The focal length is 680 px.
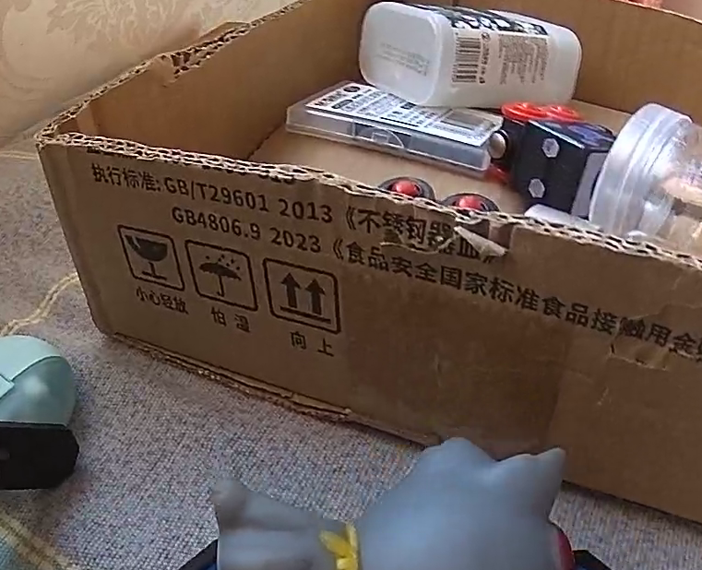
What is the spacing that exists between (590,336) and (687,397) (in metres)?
0.026

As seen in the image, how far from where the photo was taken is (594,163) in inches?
8.54

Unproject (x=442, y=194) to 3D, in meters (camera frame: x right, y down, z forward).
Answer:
(0.034, -0.035, 0.256)

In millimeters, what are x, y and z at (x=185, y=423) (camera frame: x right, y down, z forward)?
(-49, 40, 197)

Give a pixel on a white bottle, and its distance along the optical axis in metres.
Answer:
[474, 53], 0.275 metres

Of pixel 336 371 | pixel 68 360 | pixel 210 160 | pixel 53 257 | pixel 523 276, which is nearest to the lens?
pixel 523 276

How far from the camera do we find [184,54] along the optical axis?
0.229 metres

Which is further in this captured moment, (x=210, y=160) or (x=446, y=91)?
(x=446, y=91)

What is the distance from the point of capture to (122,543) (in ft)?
0.544

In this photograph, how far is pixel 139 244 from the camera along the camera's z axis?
0.610 ft

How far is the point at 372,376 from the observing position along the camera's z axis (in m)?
0.177

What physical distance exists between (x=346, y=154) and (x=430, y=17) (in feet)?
0.223

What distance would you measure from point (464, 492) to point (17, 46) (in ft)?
1.218

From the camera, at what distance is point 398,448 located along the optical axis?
0.188m

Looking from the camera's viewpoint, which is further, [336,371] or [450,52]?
[450,52]

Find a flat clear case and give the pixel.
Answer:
(399, 122)

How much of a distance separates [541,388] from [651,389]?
26mm

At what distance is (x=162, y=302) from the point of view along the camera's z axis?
0.198 meters

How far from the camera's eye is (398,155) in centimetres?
27.5
